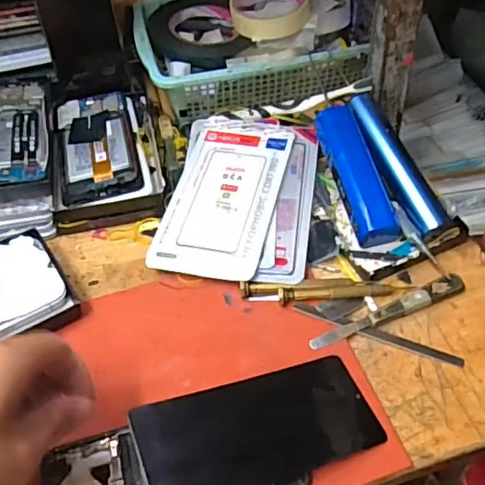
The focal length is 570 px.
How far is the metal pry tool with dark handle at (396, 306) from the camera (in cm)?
44.1
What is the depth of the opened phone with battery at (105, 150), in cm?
56.4
